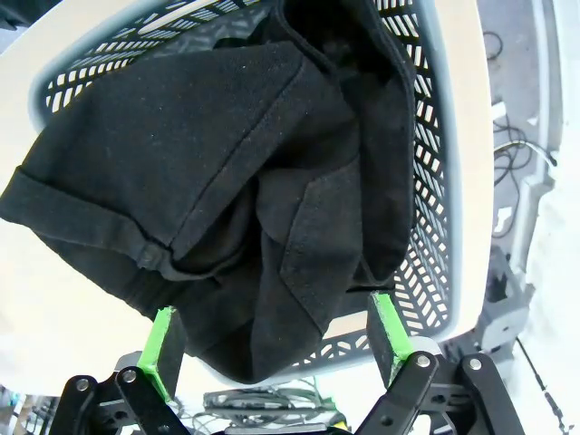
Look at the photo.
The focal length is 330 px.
Which of the surface at (x=247, y=66) or the surface at (x=557, y=223) is the shorter distance from the camera?
[1] the surface at (x=557, y=223) [2] the surface at (x=247, y=66)
[2] the surface at (x=247, y=66)
So is the surface at (x=543, y=275) further from the camera than 2100 millimetres, would you say?
[1] No [2] Yes
[1] No
Of the two, the surface at (x=523, y=107) and the surface at (x=478, y=125), which one is farther back?
[1] the surface at (x=478, y=125) [2] the surface at (x=523, y=107)
[2] the surface at (x=523, y=107)
Is the surface at (x=44, y=331) in excess of 1100 millimetres from the lens?
[1] Yes [2] No
[2] No
How distant is the surface at (x=20, y=113) from the surface at (x=557, y=223)?
[1] 1048 millimetres [2] 1833 millimetres
[2] 1833 millimetres
Depth estimate for the surface at (x=20, y=113), please.
[1] 128 millimetres [2] 249 millimetres
[2] 249 millimetres
